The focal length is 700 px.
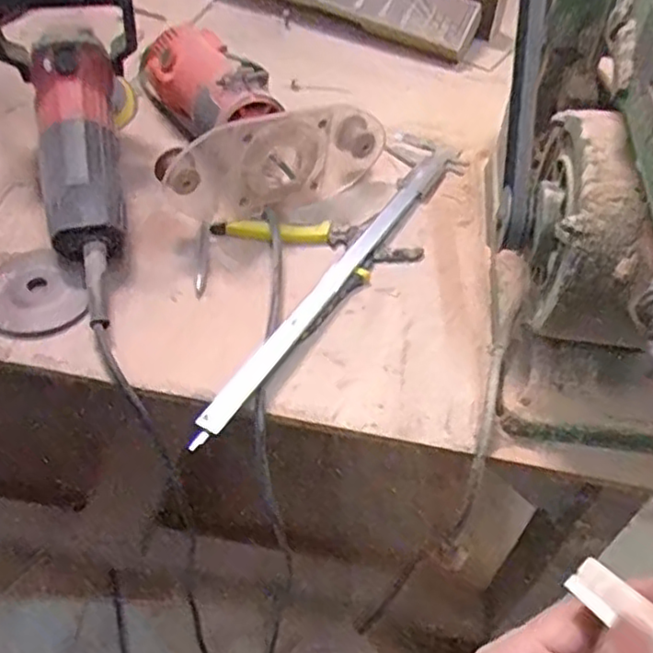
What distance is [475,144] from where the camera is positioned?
674 millimetres

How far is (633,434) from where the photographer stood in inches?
18.30

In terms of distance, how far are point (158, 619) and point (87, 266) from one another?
719mm

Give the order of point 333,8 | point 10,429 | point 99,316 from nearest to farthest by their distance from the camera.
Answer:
point 99,316
point 333,8
point 10,429

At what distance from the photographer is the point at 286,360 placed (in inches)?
20.22

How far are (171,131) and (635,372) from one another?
51.1 centimetres

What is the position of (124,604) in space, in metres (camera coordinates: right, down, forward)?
(-0.311, 0.429, 1.074)

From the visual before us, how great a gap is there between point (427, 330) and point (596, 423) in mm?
139

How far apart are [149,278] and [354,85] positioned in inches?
14.29

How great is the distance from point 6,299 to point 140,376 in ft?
0.427

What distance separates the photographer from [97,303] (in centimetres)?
52.2

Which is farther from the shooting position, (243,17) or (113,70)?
(243,17)

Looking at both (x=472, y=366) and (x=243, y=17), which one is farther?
(x=243, y=17)

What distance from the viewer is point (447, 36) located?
760 millimetres

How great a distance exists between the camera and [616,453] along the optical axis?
472 millimetres

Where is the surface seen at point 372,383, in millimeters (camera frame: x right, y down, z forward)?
(33, 41, 501)

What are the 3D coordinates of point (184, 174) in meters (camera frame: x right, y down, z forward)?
(-0.110, -0.118, 0.538)

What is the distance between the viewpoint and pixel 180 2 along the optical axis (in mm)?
848

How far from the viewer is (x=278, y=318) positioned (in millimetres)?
523

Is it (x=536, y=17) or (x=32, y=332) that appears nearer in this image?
(x=536, y=17)

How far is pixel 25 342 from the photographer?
1.696 ft

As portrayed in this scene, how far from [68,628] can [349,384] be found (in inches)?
31.61

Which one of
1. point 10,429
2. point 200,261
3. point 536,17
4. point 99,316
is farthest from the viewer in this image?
point 10,429
